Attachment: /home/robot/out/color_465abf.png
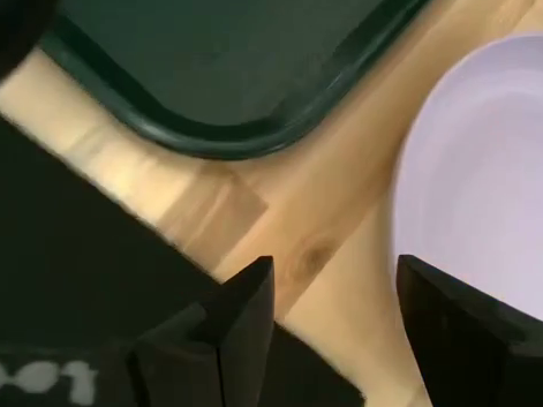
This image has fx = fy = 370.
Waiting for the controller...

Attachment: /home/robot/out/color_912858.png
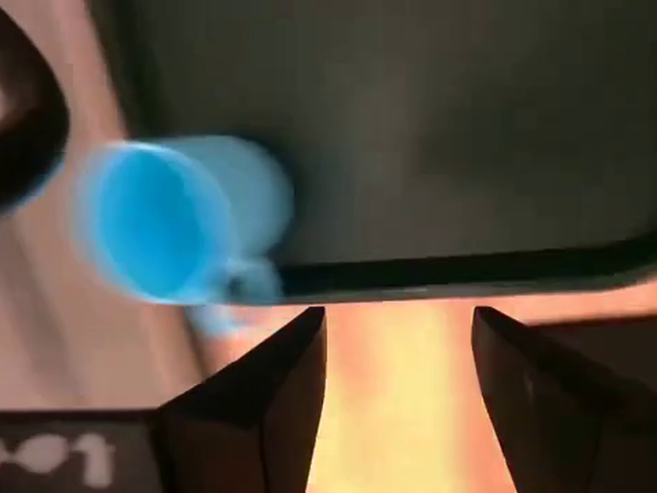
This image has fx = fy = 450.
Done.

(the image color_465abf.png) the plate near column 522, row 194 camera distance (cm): 23.2
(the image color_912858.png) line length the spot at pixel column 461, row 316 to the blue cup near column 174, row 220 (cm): 19.1
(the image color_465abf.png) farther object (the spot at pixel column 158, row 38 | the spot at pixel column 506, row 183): spot at pixel column 506, row 183
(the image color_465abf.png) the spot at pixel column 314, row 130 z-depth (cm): 20.8
